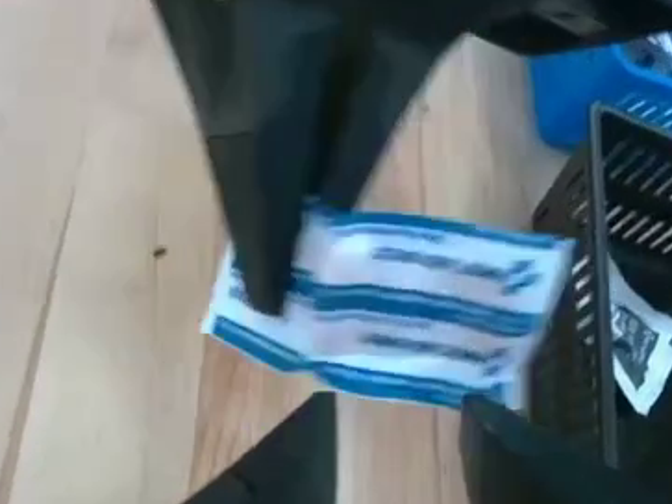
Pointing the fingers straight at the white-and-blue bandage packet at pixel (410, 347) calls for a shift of 0.2 cm right and 1.1 cm up.
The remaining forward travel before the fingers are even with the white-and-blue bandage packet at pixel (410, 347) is 0.7 cm.
